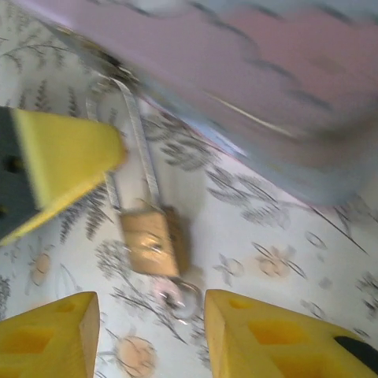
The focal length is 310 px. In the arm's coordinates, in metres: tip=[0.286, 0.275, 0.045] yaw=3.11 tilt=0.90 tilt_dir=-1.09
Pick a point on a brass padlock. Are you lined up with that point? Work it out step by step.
Brass padlock: at (152, 240)
Where the gripper would land if lowered vertically: (198, 300)
Gap right in the picture ≈ -0.010 m
Gap up in the picture ≈ 0.023 m
Picture right, in the arm's axes = (cos(yaw), sin(yaw)) = (cos(3.11), sin(3.11)) = (-1.000, 0.032)
Picture up, in the arm's axes = (-sin(yaw), cos(yaw)) = (-0.032, -1.000)
Move = gap right × picture right + gap up × picture up = -0.010 × (-1.000, 0.032) + 0.023 × (-0.032, -1.000) = (0.009, -0.023) m
Target = tip + move = (0.286, 0.275) + (0.009, -0.023) = (0.295, 0.252) m
Distance to move = √(0.009² + (-0.023)²) = 0.025 m
Lined up (within 0.02 m)? 0.025 ≥ 0.02, so no
